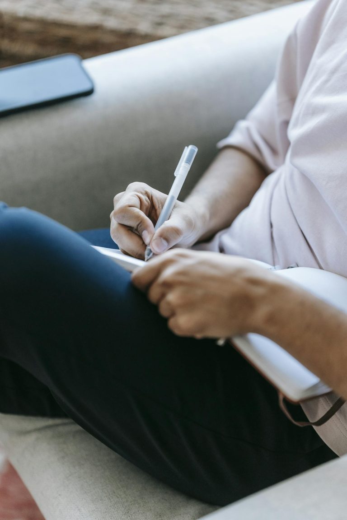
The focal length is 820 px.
The width across the white pen at x=175, y=189 works out to 1 centimetre.
The camera's distance to the white pen at x=175, y=189 comes out to 91 centimetres.
Taking its longest dimension, the white pen at x=175, y=189 measures about 14 centimetres.
